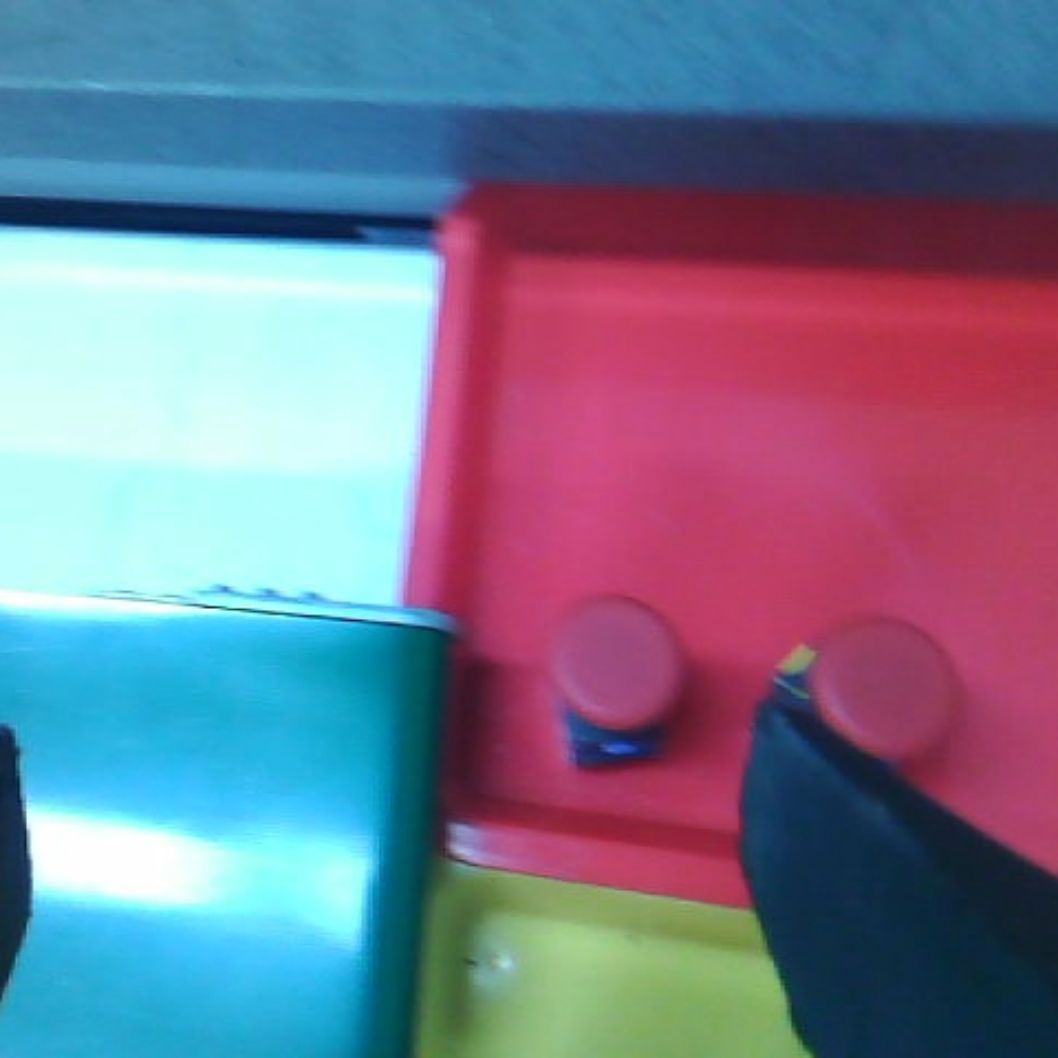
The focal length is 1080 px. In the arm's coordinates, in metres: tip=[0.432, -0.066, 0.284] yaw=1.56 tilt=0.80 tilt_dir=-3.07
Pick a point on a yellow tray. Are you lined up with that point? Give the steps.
Yellow tray: pixel (545, 968)
Going straight down, the gripper lands at: (480, 943)
Offset right in the picture ≈ 0.020 m
Offset up in the picture ≈ -0.008 m
Picture right, in the arm's axes = (cos(yaw), sin(yaw)) = (cos(1.56), sin(1.56)) = (0.011, 1.000)
Picture up, in the arm's axes = (-sin(yaw), cos(yaw)) = (-1.000, 0.011)
Move = offset right · picture right + offset up · picture up = 0.020 · (0.011, 1.000) + (-0.008) · (-1.000, 0.011) = (0.008, 0.020) m
Target = tip + move = (0.432, -0.066) + (0.008, 0.020) = (0.440, -0.046) m
Length of the move = √(0.008² + 0.020²) = 0.022 m
Lined up (within 0.02 m)? 0.022 ≥ 0.02, so no
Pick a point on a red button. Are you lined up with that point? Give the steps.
Red button: pixel (618, 660)
Going straight down, the gripper lands at: (480, 943)
Offset right in the picture ≈ 0.044 m
Offset up in the picture ≈ 0.066 m
Picture right, in the arm's axes = (cos(yaw), sin(yaw)) = (cos(1.56), sin(1.56)) = (0.011, 1.000)
Picture up, in the arm's axes = (-sin(yaw), cos(yaw)) = (-1.000, 0.011)
Move = offset right · picture right + offset up · picture up = 0.044 · (0.011, 1.000) + 0.066 · (-1.000, 0.011) = (-0.066, 0.045) m
Target = tip + move = (0.432, -0.066) + (-0.066, 0.045) = (0.366, -0.021) m
Length of the move = √((-0.066)² + 0.045²) = 0.080 m
Lined up (within 0.02 m)? 0.080 ≥ 0.02, so no
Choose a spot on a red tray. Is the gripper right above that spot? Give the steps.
Red tray: pixel (765, 417)
Going straight down, the gripper lands at: (480, 943)
Offset right in the picture ≈ 0.115 m
Offset up in the picture ≈ 0.175 m
Picture right, in the arm's axes = (cos(yaw), sin(yaw)) = (cos(1.56), sin(1.56)) = (0.011, 1.000)
Picture up, in the arm's axes = (-sin(yaw), cos(yaw)) = (-1.000, 0.011)
Move = offset right · picture right + offset up · picture up = 0.115 · (0.011, 1.000) + 0.175 · (-1.000, 0.011) = (-0.174, 0.117) m
Target = tip + move = (0.432, -0.066) + (-0.174, 0.117) = (0.258, 0.051) m
Length of the move = √((-0.174)² + 0.117²) = 0.210 m
Lined up (within 0.02 m)? 0.210 ≥ 0.02, so no
